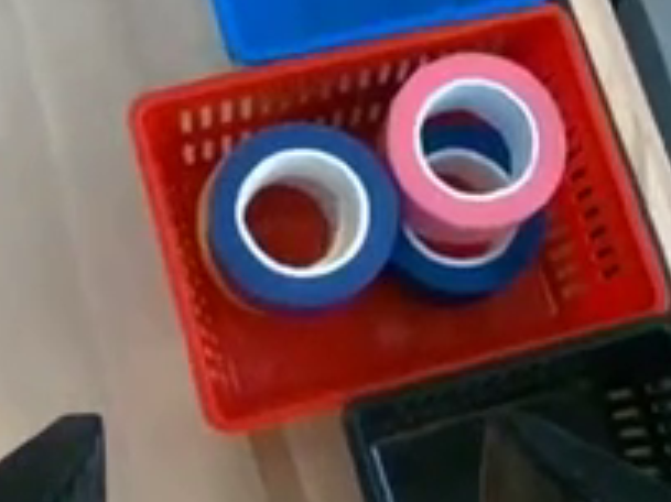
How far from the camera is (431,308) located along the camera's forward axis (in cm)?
39.8

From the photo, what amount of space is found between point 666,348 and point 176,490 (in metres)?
0.171

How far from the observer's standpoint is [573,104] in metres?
0.375

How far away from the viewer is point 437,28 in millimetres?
365

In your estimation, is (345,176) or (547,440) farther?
(345,176)

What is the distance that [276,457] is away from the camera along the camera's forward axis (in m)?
0.381

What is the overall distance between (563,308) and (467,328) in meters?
0.035

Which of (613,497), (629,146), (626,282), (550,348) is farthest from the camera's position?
(629,146)

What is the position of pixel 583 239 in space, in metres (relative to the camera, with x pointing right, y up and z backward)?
(0.085, 0.004, -0.385)

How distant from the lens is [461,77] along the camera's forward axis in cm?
36.6

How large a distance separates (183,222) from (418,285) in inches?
3.37

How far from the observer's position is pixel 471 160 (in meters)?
0.392

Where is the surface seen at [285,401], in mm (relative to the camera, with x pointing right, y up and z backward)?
(-17, -50, -350)

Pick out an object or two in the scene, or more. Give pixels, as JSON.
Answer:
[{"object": "red bin", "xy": [223, 355]}]

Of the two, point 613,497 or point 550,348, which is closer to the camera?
point 613,497

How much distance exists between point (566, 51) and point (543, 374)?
109 millimetres

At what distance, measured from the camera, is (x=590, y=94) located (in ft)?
1.209

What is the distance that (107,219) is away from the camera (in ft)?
1.287
